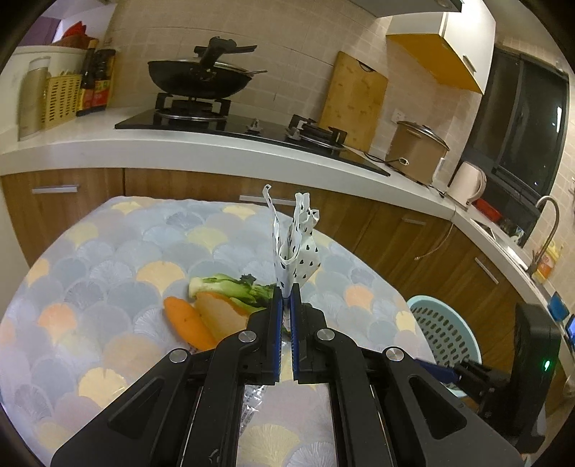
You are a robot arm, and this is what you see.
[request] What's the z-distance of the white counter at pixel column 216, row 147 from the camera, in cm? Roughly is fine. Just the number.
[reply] 33
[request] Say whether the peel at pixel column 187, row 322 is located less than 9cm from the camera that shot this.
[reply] No
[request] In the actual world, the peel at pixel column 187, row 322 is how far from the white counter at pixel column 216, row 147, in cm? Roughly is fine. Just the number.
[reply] 28
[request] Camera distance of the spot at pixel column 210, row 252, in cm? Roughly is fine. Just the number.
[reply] 28
